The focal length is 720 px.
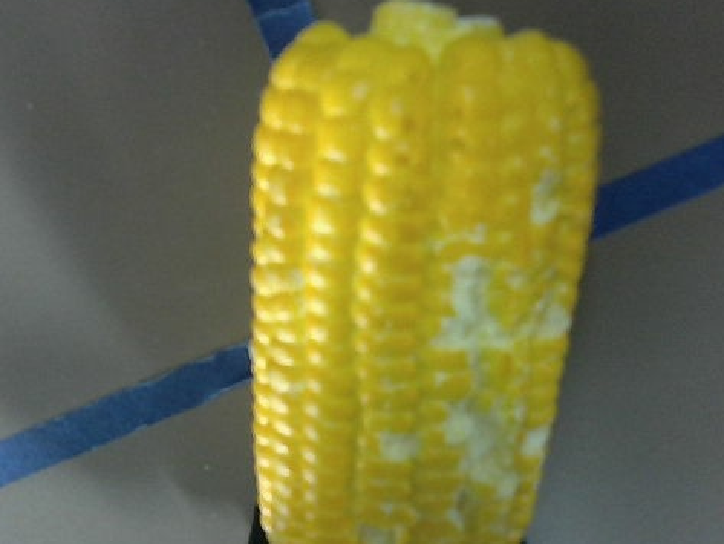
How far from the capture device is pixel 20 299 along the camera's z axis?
15.2cm

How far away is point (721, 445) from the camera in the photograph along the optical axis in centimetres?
18.1

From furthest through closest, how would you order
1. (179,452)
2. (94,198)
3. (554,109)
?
(179,452)
(94,198)
(554,109)

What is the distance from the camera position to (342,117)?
0.318 feet

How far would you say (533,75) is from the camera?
98 mm

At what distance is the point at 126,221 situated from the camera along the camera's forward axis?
148 mm

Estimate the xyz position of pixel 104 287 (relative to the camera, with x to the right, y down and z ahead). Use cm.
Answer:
(-5.6, 0.3, 15.2)

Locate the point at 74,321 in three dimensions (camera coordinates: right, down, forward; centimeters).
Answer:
(-6.3, 1.1, 15.4)

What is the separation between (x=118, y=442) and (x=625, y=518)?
0.421 ft

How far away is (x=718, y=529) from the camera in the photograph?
0.622 ft

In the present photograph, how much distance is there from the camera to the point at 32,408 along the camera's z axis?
0.526ft

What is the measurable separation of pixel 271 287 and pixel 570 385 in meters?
0.091

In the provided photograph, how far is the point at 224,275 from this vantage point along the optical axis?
153 mm

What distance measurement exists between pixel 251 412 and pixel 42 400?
0.157ft

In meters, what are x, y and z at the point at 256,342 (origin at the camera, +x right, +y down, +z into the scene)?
(-0.017, 0.012, 0.117)

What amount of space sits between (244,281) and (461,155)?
0.072 metres

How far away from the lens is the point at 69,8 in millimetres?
132

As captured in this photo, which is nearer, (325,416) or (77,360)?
(325,416)

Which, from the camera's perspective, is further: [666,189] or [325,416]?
[666,189]

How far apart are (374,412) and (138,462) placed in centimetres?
8.3

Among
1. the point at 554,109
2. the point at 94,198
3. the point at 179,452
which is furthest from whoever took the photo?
the point at 179,452

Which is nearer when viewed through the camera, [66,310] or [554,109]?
[554,109]

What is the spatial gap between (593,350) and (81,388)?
11.7 centimetres
